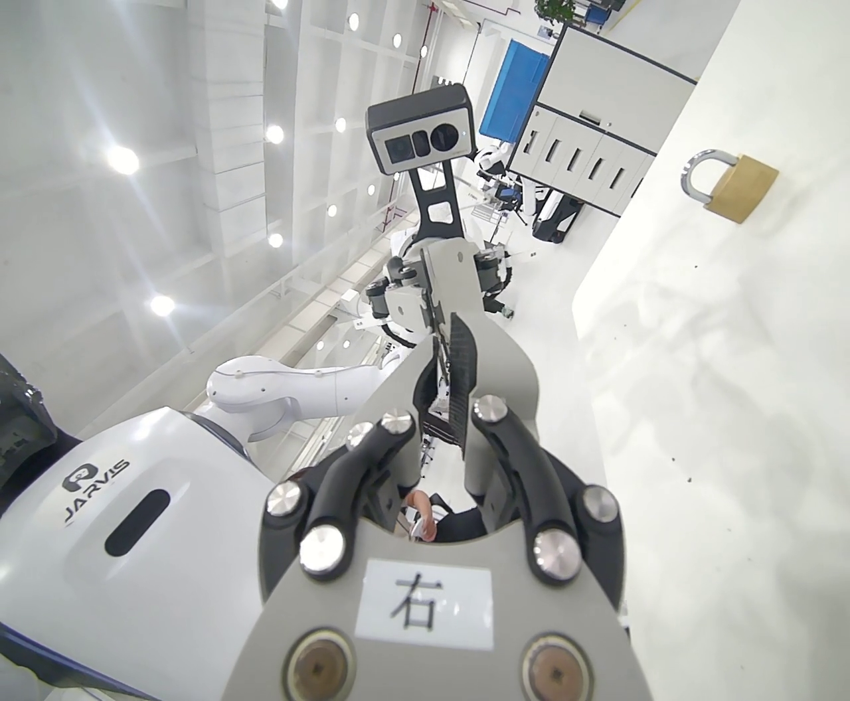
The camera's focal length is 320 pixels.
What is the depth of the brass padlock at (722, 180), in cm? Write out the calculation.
True size: about 6.4 cm
Edges: (686, 163), (762, 199)
Size in pixels = sqrt((762 - 686)^2 + (199 - 163)^2) = 84 px
Depth = focal length * true size / size in pixels = 320 * 6.4 / 84 = 24.4 cm
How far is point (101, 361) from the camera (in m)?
3.43
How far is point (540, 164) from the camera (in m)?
1.55
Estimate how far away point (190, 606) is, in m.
0.28
